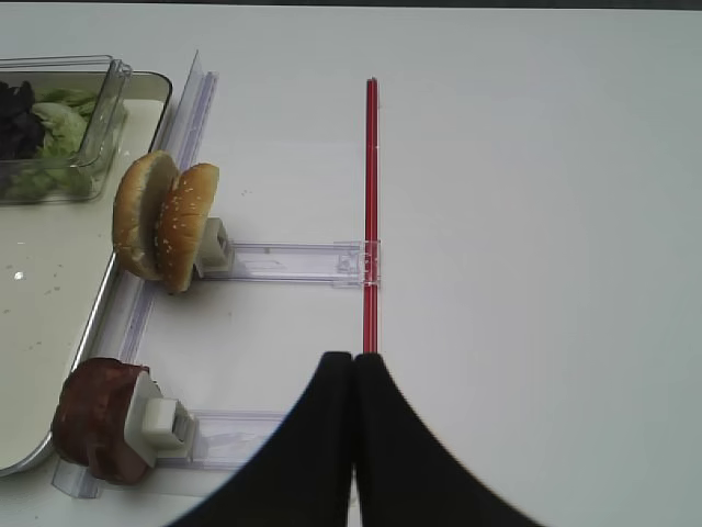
viewer distance to the upright bun halves at <166, 225>: 33.5 centimeters.
viewer distance to the standing meat patties at <93, 434>: 27.5 centimeters.
viewer distance to the red strip at <372, 198>: 45.0 centimeters.
the upright bun halves at <166, 225> longest dimension: 8.5 centimeters.
the upright bun halves at <166, 225> span across: 3.1 centimeters.
